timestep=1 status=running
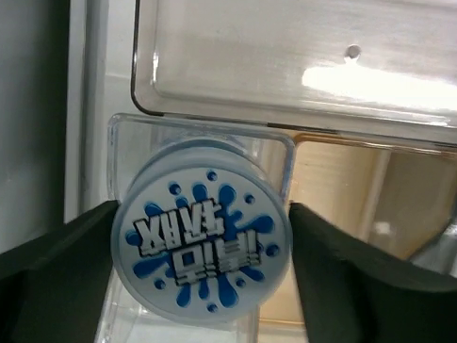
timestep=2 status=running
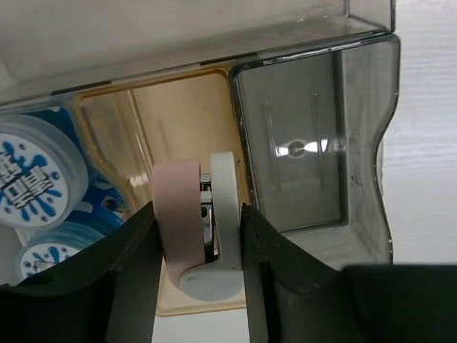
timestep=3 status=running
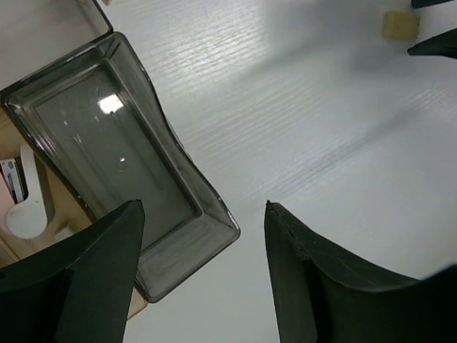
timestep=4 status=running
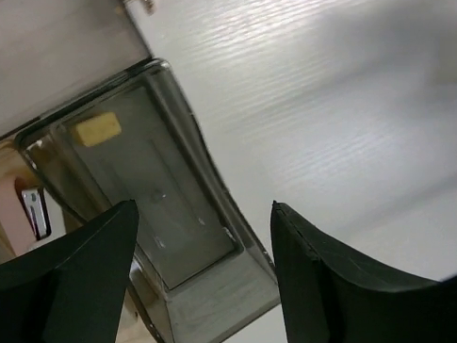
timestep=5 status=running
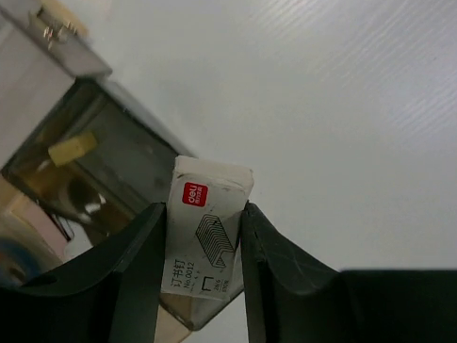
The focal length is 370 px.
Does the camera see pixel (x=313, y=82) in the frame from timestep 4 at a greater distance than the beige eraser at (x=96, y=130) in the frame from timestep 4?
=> Yes.
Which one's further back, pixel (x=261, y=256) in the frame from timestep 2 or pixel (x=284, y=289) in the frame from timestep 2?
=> Pixel (x=261, y=256) in the frame from timestep 2.
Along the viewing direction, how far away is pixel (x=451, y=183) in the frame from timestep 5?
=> Approximately 28.4 centimetres.
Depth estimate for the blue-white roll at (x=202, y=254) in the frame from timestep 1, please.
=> Approximately 13.2 centimetres.
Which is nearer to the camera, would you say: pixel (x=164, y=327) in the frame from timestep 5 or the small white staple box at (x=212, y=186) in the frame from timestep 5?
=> The small white staple box at (x=212, y=186) in the frame from timestep 5.
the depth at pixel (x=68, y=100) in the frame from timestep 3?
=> Approximately 26.8 centimetres.
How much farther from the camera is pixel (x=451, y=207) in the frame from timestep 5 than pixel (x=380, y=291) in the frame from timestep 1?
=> 22.2 centimetres.
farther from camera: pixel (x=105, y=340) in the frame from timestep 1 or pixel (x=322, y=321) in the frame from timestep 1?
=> Pixel (x=105, y=340) in the frame from timestep 1.
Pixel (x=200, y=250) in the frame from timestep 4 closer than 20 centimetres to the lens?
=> No.
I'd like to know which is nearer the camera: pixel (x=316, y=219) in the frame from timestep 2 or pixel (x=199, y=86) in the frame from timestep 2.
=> Pixel (x=199, y=86) in the frame from timestep 2.
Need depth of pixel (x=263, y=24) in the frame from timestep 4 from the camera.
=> Approximately 24.1 centimetres.
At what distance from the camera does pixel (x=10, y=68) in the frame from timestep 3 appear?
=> Approximately 25.3 centimetres.
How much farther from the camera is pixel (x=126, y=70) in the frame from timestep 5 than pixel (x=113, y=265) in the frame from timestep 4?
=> 13.9 centimetres.
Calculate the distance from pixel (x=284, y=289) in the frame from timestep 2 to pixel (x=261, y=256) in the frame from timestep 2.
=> Approximately 2.8 centimetres.
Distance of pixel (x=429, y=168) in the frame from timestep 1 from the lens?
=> Approximately 23.6 centimetres.
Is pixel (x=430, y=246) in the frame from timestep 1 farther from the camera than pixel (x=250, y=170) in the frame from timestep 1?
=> Yes.
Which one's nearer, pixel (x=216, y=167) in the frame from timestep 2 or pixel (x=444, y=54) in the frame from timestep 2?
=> Pixel (x=216, y=167) in the frame from timestep 2.
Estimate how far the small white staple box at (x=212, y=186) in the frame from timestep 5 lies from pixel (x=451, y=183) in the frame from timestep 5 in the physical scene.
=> Approximately 23.1 centimetres.
